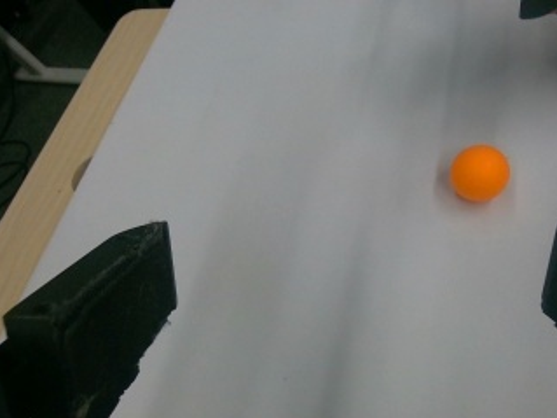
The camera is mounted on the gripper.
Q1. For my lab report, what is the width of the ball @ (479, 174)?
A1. From the image, the width of the ball @ (479, 174) is estimated at 41 millimetres.

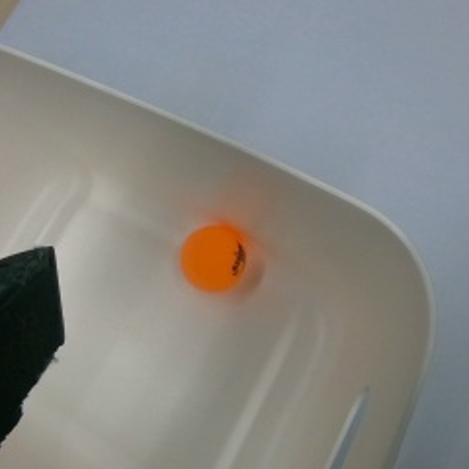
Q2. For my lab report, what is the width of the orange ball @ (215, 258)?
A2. From the image, the width of the orange ball @ (215, 258) is estimated at 40 millimetres.

